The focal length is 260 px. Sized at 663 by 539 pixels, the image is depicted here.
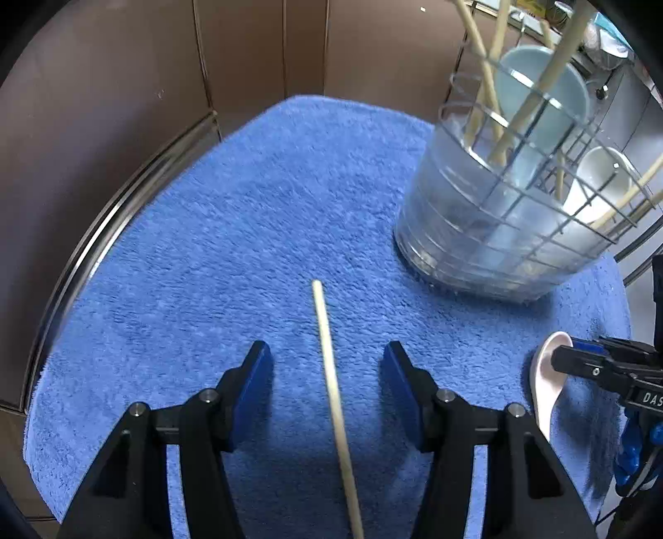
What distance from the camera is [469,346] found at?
0.14 m

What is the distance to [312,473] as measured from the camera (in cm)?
10.3

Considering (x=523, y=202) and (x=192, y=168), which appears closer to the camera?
(x=523, y=202)

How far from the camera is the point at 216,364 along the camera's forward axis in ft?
0.41

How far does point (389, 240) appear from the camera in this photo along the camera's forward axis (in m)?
0.17

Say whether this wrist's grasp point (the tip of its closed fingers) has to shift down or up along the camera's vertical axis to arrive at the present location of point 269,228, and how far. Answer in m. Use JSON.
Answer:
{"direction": "up", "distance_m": 0.070}

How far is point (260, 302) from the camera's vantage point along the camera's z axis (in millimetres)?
146

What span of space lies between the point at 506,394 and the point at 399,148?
24.0cm

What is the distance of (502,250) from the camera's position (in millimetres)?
111

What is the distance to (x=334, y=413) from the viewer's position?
11.8cm

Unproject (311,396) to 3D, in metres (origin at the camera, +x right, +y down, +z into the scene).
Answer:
(-0.008, 0.062, 0.123)

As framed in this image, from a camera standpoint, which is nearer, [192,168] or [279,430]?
[279,430]

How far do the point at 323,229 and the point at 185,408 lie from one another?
0.456 ft

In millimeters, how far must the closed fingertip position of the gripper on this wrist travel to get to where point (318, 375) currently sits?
18

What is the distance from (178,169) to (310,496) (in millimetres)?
433

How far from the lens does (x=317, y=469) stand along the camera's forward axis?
10.4cm

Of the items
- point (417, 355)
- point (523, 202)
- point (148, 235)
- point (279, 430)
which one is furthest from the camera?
point (148, 235)

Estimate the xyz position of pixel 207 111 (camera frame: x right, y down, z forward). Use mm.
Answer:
(-208, -289, 333)

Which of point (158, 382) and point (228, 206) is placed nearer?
point (158, 382)

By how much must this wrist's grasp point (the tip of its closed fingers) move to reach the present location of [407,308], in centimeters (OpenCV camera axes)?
(4.9, -1.7, 1.9)

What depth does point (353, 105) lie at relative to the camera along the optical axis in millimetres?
274

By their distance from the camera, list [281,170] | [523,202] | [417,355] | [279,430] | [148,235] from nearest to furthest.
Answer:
[523,202] < [279,430] < [417,355] < [148,235] < [281,170]

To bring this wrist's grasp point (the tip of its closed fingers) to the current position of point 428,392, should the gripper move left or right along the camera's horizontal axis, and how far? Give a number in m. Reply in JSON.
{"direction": "right", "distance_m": 0.037}

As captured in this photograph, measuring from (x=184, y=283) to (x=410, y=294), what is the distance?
146mm

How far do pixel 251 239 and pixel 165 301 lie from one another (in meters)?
0.07

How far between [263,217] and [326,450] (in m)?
0.16

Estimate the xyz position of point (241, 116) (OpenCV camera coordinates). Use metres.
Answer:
(-0.180, -0.340, 0.429)
